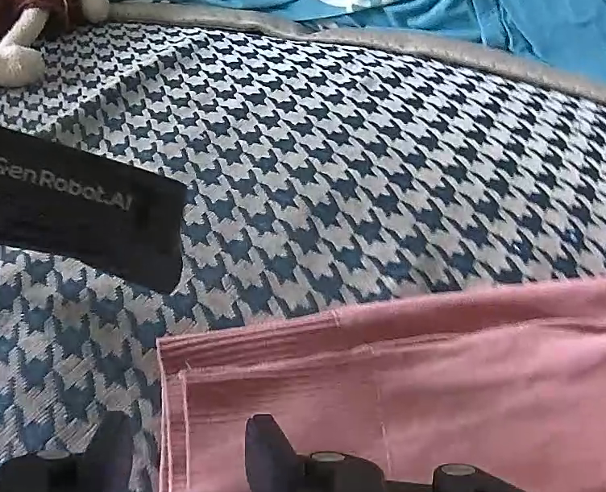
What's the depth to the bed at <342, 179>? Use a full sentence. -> Relative to the camera, the bed at <342, 179> sits at a depth of 326mm.
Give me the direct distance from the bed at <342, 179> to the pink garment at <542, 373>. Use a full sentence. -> From the bed at <342, 179> to the pink garment at <542, 373> it is 157mm.
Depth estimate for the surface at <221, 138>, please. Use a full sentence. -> The estimated depth of the surface at <221, 138> from the camera is 367mm.
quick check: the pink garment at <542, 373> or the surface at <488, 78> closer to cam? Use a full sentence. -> Comparing how far the pink garment at <542, 373> and the surface at <488, 78> are from the camera, the nearer is the pink garment at <542, 373>.
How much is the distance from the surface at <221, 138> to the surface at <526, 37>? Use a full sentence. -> A string stretched from the surface at <221, 138> to the surface at <526, 37> would measure 260mm.
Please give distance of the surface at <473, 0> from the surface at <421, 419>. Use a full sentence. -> The Euclidean distance from the surface at <473, 0> to the surface at <421, 419> measures 365mm.
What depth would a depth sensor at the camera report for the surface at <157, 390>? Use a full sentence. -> As far as I can tell, the surface at <157, 390> is 222mm from the camera.
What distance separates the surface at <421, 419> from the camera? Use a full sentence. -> From the lens, the surface at <421, 419> is about 202mm away.
